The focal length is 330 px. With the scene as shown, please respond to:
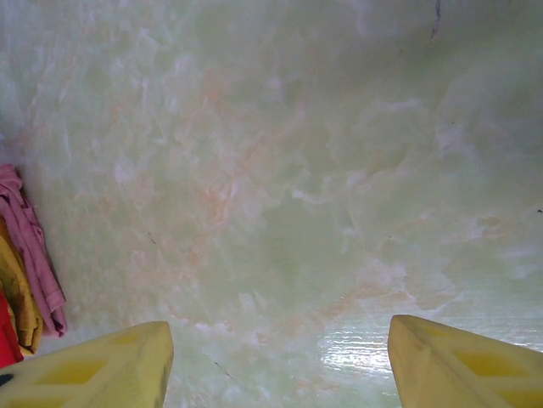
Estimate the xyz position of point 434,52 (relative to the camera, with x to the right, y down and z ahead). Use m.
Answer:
(0.067, -0.063, 0.136)

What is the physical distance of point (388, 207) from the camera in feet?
0.521

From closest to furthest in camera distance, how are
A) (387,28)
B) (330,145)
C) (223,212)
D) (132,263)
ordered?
(387,28)
(330,145)
(223,212)
(132,263)

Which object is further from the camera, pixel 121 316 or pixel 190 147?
pixel 121 316

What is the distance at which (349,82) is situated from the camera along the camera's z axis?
15.9 centimetres

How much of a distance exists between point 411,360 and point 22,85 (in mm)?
474

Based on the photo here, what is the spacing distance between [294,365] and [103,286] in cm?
23.5

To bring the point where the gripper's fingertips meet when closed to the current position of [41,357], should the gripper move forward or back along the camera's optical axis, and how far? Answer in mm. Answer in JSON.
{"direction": "back", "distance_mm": 22}

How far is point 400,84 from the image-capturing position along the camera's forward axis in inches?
5.75

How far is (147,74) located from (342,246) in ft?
0.626

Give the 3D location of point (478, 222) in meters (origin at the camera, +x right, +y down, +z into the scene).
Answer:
(0.086, 0.007, 0.138)

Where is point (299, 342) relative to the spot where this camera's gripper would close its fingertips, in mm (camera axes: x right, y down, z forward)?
(14, 49, 112)

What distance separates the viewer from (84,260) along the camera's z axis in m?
0.361

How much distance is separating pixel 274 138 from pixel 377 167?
2.43 inches

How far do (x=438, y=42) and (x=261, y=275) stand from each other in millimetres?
157

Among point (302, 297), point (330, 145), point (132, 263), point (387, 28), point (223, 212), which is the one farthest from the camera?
point (132, 263)

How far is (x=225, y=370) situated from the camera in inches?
9.90

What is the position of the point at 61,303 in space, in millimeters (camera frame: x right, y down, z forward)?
(-265, 124, 408)

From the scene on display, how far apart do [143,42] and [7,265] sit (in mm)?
341

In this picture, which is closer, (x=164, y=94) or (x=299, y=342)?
(x=299, y=342)

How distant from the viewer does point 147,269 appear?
29.0cm

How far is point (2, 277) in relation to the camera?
0.404 metres

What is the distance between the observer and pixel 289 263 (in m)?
0.199

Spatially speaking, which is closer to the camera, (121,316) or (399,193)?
(399,193)

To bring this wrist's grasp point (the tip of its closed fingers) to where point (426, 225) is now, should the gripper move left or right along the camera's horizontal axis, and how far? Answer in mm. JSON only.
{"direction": "right", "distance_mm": 68}

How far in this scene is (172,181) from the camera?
249 millimetres

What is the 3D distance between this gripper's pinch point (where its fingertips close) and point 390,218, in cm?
9.1
